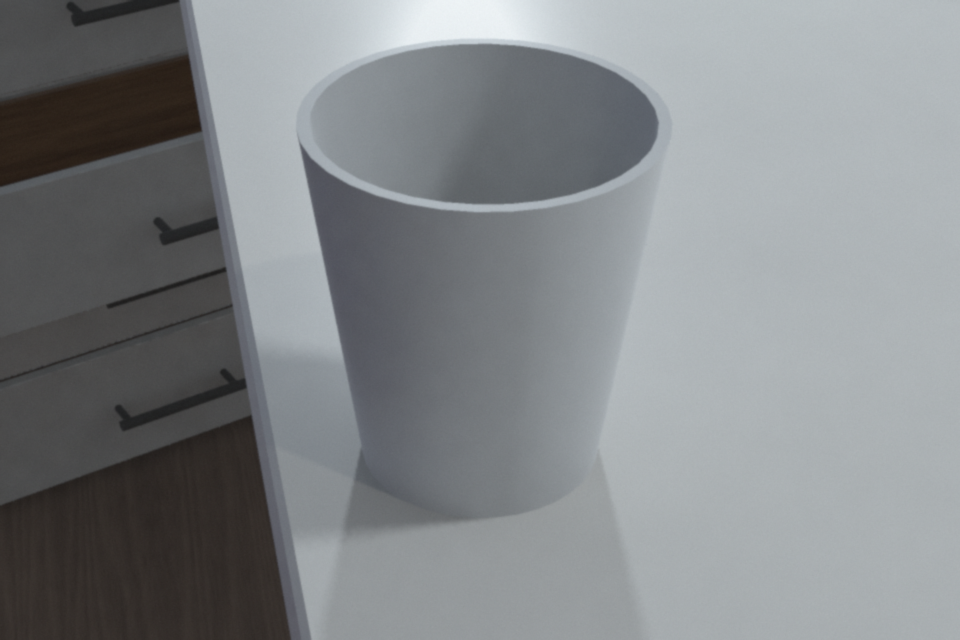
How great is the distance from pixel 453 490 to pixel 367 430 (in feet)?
0.08

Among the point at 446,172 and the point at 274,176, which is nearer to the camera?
the point at 446,172

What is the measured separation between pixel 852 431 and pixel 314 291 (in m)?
0.15

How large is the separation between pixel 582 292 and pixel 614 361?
3.6cm

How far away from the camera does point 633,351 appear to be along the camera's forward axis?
19.61 inches

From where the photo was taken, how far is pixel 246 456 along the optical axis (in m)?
1.90

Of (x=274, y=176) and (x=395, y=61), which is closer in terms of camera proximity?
(x=395, y=61)

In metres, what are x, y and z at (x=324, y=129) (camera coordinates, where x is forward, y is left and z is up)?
(0.425, 0.036, 0.044)

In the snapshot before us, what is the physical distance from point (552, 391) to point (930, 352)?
0.13 meters

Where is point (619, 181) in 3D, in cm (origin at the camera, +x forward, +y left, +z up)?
(39.0, -2.9, 2.9)

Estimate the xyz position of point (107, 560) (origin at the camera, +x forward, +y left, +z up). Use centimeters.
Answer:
(176.0, 35.3, -22.8)

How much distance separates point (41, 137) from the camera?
170.5 centimetres

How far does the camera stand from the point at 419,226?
0.38m

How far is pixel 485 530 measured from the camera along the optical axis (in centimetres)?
43.5

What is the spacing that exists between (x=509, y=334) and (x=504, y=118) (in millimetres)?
74

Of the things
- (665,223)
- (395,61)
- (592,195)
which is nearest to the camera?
(592,195)

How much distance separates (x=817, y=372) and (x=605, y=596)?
10.7 cm

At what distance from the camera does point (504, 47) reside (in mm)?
446

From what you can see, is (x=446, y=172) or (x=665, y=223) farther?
(x=665, y=223)

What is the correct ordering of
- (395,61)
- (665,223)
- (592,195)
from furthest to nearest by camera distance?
1. (665,223)
2. (395,61)
3. (592,195)

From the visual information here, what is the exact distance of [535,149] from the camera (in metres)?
0.46

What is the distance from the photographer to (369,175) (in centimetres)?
44.6

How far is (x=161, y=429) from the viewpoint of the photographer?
6.171ft
